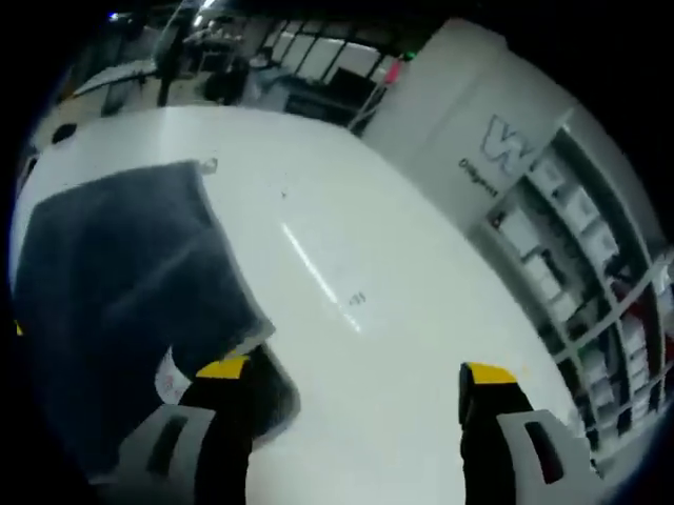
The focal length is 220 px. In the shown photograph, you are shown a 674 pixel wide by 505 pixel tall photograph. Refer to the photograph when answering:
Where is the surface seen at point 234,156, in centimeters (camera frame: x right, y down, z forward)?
(-21.6, -19.6, 33.8)

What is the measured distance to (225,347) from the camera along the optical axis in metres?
0.152

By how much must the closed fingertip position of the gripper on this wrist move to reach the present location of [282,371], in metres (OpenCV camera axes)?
(-0.070, 0.040, 0.043)

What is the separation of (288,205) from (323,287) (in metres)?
0.147

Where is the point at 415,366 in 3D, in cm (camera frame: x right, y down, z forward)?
(7.9, 12.9, 24.5)

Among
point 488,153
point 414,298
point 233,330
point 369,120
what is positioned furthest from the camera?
point 369,120

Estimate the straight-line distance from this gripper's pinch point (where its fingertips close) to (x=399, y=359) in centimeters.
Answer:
13.7

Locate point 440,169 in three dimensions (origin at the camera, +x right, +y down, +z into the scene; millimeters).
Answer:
(971, -998, 2138)

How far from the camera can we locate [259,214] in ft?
0.921

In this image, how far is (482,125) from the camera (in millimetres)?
1713

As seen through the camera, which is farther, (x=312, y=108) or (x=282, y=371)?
(x=312, y=108)

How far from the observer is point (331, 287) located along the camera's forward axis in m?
0.264

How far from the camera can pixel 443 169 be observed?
6.945ft

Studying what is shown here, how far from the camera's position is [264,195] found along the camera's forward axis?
0.311m

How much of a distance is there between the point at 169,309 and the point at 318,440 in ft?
0.546

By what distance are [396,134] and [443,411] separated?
8.542 feet

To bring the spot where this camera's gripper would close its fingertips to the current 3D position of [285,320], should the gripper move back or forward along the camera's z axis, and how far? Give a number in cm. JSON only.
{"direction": "forward", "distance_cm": 7.9}

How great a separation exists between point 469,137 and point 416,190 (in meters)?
1.850

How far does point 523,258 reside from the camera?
1569 mm

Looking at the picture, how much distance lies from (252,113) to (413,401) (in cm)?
79.8

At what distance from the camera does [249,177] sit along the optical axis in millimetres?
319

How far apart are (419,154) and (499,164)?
894 millimetres

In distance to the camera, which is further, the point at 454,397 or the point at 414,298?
the point at 414,298

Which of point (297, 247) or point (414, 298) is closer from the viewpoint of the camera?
point (297, 247)

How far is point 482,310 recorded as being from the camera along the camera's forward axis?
42.6 cm

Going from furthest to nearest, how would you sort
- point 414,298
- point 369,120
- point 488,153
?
point 369,120, point 488,153, point 414,298

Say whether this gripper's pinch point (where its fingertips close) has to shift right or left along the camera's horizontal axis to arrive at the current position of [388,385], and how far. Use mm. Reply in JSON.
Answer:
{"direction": "right", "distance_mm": 28}
